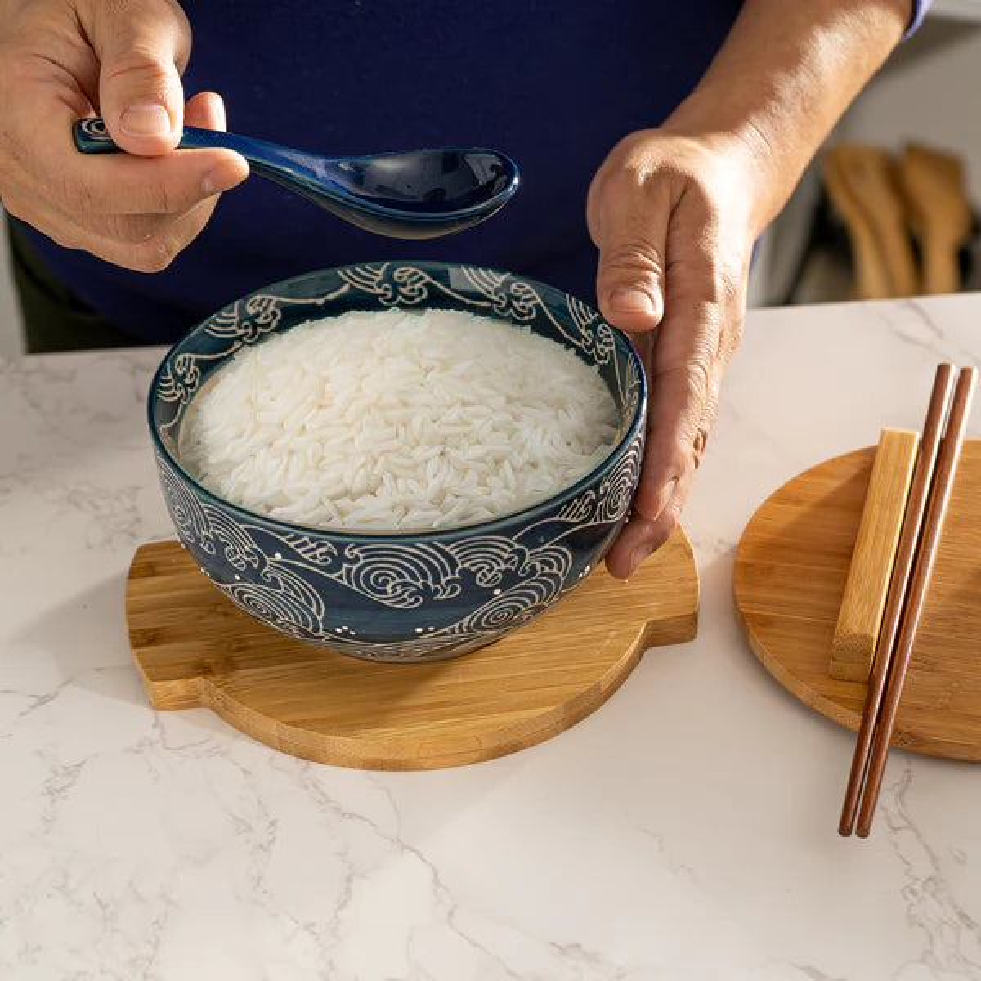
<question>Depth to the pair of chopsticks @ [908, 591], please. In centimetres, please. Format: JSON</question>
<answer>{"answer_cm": 72.5}</answer>
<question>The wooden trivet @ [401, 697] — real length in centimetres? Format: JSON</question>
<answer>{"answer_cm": 22.0}</answer>
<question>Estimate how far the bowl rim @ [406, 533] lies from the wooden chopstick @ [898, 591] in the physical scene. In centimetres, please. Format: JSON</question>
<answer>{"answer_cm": 19.5}</answer>
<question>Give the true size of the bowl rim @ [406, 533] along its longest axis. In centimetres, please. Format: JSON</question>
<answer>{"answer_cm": 17.7}</answer>
